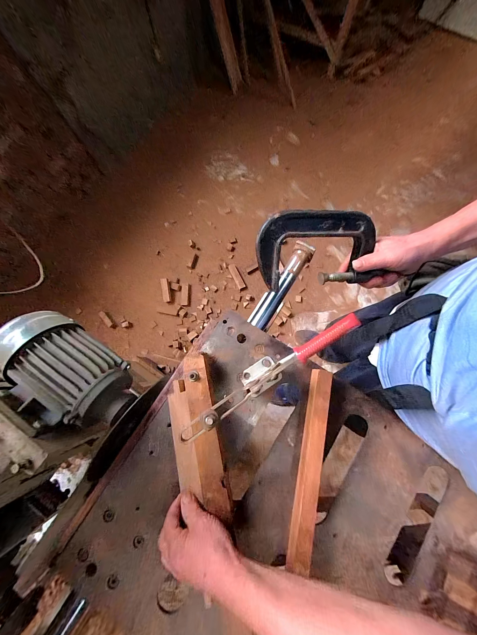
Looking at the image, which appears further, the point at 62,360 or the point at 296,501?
the point at 62,360

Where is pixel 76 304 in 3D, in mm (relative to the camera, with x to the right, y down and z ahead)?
(-970, -81, 1337)

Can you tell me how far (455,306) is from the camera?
0.24 meters

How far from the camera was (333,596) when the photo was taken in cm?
23.2

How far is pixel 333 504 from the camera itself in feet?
1.21

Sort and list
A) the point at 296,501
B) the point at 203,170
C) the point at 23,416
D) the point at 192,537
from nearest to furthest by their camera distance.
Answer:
the point at 192,537, the point at 296,501, the point at 23,416, the point at 203,170

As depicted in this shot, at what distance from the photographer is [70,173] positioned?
4.413ft

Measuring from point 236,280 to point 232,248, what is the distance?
0.23 metres

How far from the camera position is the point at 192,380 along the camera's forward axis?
0.37 metres

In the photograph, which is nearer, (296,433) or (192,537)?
(192,537)

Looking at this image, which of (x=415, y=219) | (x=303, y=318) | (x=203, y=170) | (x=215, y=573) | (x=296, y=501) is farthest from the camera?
(x=203, y=170)

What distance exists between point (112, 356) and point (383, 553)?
0.60 m

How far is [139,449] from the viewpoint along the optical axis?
15.44 inches

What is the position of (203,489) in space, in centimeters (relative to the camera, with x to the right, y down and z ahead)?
(-5.5, 26.6, 34.4)

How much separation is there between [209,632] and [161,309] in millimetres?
1191

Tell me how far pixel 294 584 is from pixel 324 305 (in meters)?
1.20

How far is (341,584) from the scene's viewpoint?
34.4 centimetres

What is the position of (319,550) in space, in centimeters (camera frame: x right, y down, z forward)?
(12.9, 36.9, 35.2)

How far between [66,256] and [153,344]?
2.417ft

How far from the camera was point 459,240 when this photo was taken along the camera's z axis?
1.056 ft

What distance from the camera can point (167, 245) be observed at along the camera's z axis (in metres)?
1.40

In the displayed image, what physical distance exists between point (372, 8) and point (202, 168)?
138.5 centimetres
